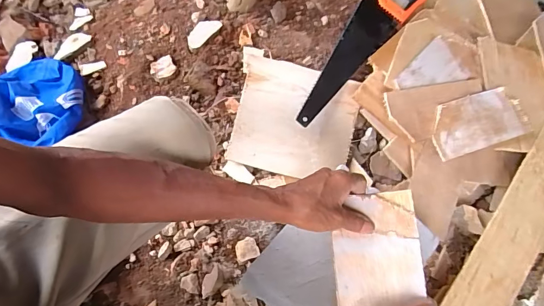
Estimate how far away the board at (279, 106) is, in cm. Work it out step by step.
Edge pixels: (239, 105), (354, 132)
Actual span ≈ 23.3 cm
Apparent span = √((354 - 239)² + (132 - 105)²) = 118 px
Focal length ≈ 380 px
Distance = focal length · actual span / apparent span = 380 · 23.3 / 118 = 75.0 cm
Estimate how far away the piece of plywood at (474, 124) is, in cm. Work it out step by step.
Edge pixels: (432, 138), (522, 111)
Actual span ≈ 17.7 cm
Apparent span = √((522 - 432)² + (138 - 111)²) = 94 px
Distance = focal length · actual span / apparent span = 380 · 17.7 / 94 = 71.6 cm
